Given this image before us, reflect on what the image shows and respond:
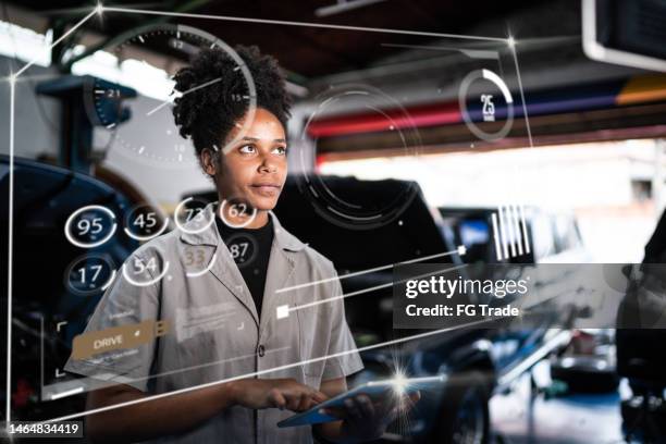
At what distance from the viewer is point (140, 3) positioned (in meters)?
1.52

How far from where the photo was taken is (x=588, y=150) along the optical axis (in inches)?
57.8

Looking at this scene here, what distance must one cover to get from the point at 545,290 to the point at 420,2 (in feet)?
2.66

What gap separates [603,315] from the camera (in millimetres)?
1479

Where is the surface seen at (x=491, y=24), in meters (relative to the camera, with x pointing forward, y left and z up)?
(1.51, -0.42, 0.52)

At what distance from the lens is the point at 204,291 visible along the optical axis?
140 cm

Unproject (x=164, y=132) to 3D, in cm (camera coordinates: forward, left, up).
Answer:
(145, 43, 23)

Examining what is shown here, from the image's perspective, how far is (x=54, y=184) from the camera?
148 centimetres

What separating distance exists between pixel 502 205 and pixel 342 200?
421 mm

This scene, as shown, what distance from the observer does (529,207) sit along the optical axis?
1483 mm

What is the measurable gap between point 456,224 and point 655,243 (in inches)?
20.4

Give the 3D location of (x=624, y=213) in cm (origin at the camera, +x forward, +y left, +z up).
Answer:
(150, -77, 2)

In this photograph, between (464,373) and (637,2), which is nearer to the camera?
(637,2)

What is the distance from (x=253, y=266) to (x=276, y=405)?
0.34 m

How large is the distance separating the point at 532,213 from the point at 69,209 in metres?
1.22

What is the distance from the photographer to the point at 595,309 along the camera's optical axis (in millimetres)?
1472

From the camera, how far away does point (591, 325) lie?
149 cm

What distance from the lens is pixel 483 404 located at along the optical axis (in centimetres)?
164

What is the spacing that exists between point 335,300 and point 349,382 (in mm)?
208
